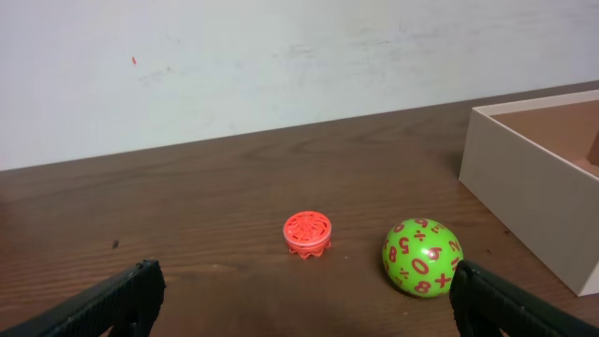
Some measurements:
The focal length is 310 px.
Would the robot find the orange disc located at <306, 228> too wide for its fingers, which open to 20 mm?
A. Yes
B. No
A
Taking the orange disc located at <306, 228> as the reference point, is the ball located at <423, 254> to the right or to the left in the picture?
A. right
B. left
A
